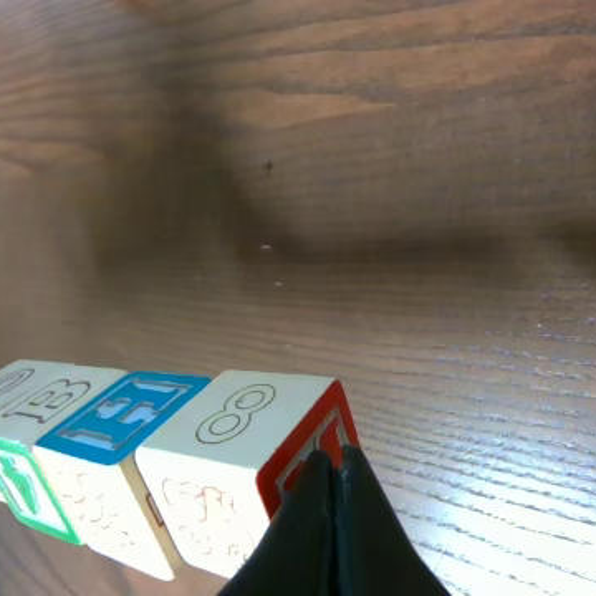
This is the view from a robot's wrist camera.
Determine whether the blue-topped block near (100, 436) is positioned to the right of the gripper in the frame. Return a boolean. false
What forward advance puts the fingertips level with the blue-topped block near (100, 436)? 15 millimeters
